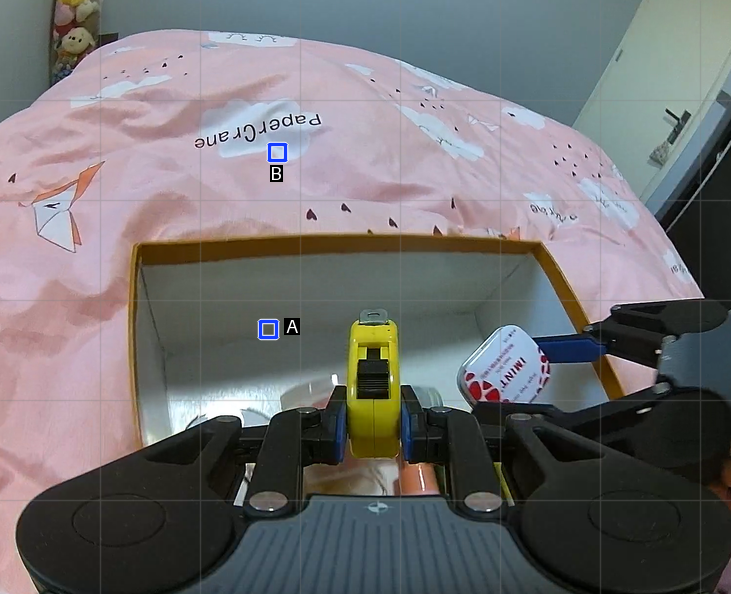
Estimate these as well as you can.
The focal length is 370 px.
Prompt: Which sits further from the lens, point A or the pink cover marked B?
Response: the pink cover marked B

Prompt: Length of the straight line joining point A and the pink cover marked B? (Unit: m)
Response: 0.283 m

